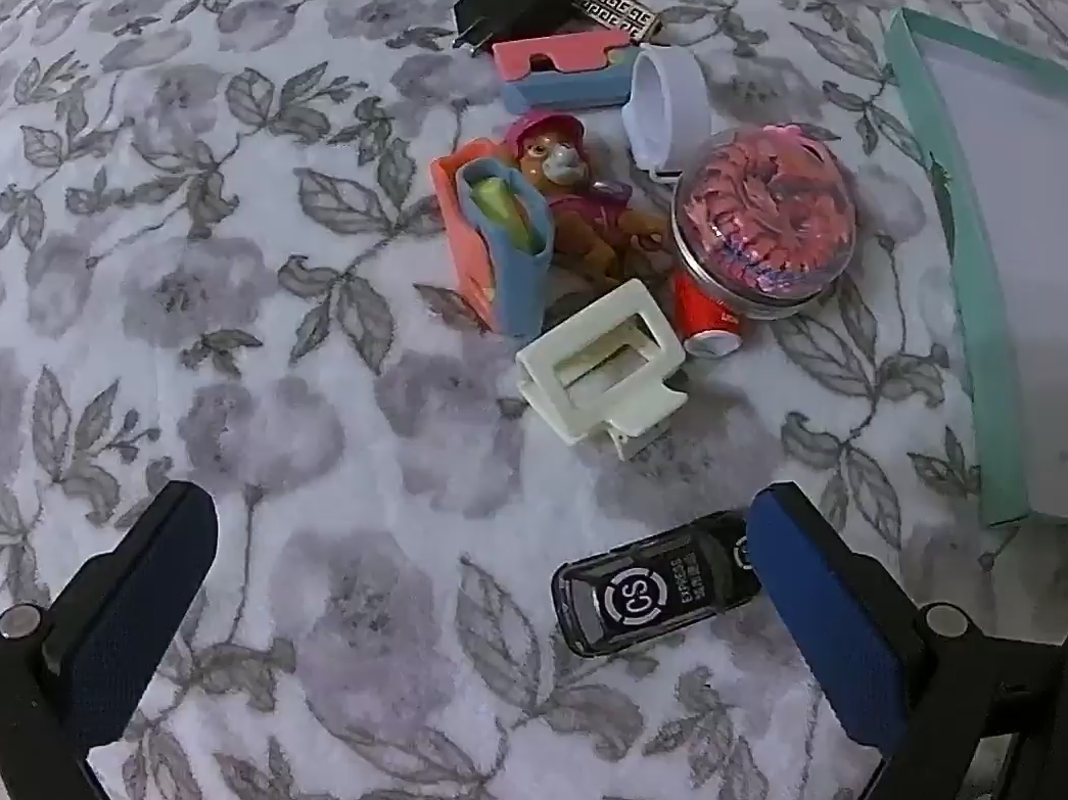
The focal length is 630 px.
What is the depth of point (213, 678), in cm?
18.4
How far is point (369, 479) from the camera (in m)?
0.217
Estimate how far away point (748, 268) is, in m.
0.202
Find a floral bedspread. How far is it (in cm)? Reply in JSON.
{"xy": [126, 235], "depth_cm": 27.4}
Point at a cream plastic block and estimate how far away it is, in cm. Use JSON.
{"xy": [603, 364], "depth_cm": 21.4}
